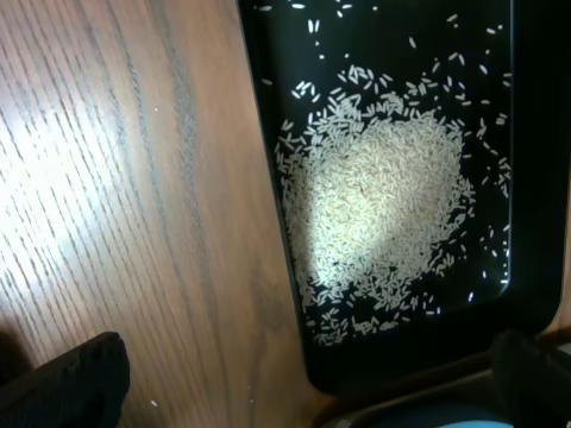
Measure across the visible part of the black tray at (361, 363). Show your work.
Real span: about 19.1 cm
Edge pixels: (275, 196), (566, 196)
Span in the image = 566 - 275 = 291 px
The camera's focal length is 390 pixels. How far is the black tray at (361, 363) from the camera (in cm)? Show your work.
Distance = focal length * real span / span in the image = 390 * 19.1 / 291 = 25.6 cm
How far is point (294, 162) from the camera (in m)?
0.240
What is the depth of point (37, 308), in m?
0.233
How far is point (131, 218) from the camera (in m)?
0.230
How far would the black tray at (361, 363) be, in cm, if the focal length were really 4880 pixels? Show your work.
Distance = focal length * real span / span in the image = 4880 * 19.1 / 291 = 320.3 cm
